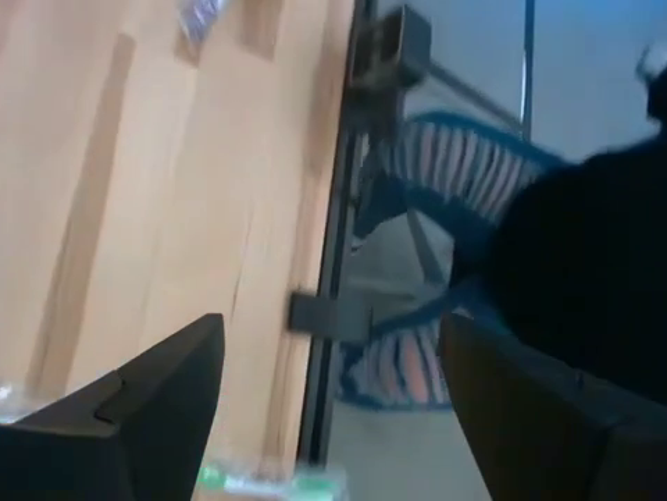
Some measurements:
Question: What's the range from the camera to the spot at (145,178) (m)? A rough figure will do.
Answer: Its depth is about 0.22 meters.

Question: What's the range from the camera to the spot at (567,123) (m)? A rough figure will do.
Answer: Its depth is about 2.29 meters.

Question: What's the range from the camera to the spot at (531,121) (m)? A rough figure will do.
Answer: Its depth is about 2.11 meters.

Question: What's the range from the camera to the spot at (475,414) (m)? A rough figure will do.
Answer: Its depth is about 0.09 meters.

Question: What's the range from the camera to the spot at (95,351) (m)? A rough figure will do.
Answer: Its depth is about 0.20 meters.

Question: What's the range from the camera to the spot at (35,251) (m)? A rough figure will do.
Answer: Its depth is about 0.19 meters.

